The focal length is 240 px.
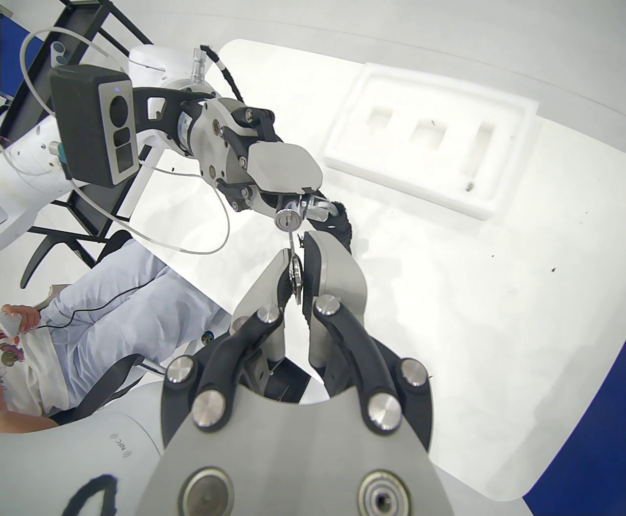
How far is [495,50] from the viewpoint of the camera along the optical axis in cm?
92.5

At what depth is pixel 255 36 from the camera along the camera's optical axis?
1.294 m

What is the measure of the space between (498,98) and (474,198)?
0.176m

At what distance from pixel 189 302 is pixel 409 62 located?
1360 mm

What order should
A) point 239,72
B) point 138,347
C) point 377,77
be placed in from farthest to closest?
point 138,347
point 239,72
point 377,77

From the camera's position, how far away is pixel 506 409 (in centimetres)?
33.5

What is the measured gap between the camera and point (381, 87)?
1.424ft

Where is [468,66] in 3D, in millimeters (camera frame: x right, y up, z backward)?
(724, 794, -952)

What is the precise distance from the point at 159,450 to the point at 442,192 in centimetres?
57.6

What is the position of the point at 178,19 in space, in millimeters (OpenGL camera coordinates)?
(-885, 1595, -1512)

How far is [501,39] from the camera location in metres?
0.922

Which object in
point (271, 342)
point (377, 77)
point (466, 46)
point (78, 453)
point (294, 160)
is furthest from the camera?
point (466, 46)

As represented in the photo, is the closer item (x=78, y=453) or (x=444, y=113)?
(x=78, y=453)

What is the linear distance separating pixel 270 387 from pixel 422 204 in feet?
2.447

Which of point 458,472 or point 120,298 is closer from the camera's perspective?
point 458,472

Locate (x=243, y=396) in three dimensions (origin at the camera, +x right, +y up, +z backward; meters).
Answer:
(-0.017, -0.041, -0.062)

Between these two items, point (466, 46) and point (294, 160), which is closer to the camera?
point (294, 160)

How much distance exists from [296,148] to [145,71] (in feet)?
0.711

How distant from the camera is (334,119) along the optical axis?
487 mm

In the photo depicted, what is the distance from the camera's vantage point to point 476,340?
36.2 centimetres

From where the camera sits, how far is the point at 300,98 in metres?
0.510

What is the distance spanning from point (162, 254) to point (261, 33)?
1443 mm

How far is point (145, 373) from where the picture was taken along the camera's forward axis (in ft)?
2.480
